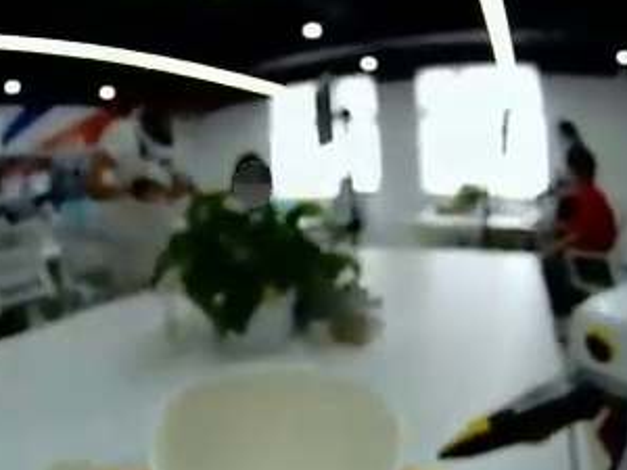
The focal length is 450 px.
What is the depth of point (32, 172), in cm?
550.4
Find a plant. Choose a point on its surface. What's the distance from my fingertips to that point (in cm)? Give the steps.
Where the fingertips would meet: at (251, 457), depth ≈ 12.4 cm
Plant: at (235, 255), depth ≈ 81.0 cm
Forward = object depth − fingertip depth = 81.0 − 12.4 = 68.6 cm
Right of the fingertips ≈ -4.3 cm
Down from the fingertips ≈ -10.5 cm
Distance = √(forward² + right² + down²) = √(68.6² + (-4.3)² + (-10.5)²) = 69.5 cm
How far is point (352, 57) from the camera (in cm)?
524.5
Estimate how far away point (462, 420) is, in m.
0.557
